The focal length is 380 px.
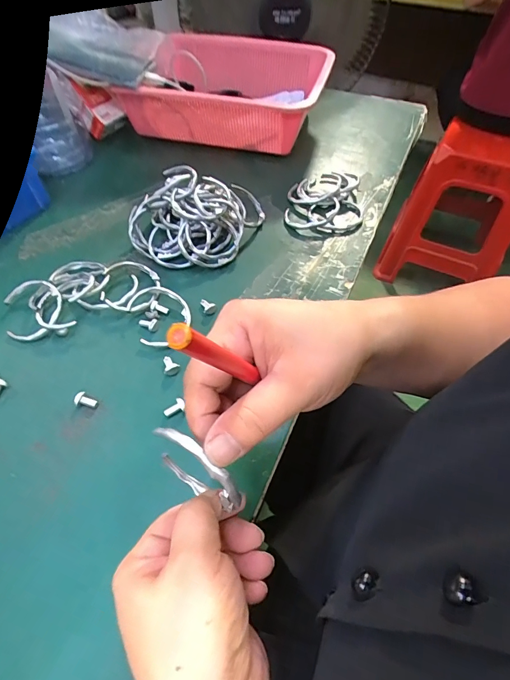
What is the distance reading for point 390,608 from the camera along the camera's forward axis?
0.455 ft

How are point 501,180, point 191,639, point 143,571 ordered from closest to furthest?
1. point 191,639
2. point 143,571
3. point 501,180

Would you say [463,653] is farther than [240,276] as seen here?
No

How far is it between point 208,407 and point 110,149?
531 millimetres

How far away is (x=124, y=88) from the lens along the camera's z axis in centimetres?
47.6

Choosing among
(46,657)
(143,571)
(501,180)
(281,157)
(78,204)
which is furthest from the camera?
(501,180)

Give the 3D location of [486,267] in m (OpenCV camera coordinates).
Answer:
(0.792, -0.248, 1.286)

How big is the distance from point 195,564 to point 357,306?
14.8cm

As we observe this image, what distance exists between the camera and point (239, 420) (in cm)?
16.9

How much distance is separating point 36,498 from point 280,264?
30.5 cm

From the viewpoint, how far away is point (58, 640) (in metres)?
0.23

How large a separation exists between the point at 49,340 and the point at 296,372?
280mm

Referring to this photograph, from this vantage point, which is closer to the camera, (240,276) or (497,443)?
(497,443)

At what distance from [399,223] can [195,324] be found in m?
1.13

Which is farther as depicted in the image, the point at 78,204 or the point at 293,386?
the point at 78,204

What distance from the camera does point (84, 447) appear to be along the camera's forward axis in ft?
0.96

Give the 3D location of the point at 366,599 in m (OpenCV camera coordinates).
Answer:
(0.045, 0.104, 0.151)

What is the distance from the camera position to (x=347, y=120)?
60.2cm

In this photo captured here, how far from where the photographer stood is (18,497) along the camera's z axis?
10.69 inches

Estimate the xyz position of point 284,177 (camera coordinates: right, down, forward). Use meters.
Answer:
(0.045, -0.243, 0.561)

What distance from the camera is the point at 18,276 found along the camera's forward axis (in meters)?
0.40

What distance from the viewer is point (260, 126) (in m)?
0.49

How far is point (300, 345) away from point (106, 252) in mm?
331
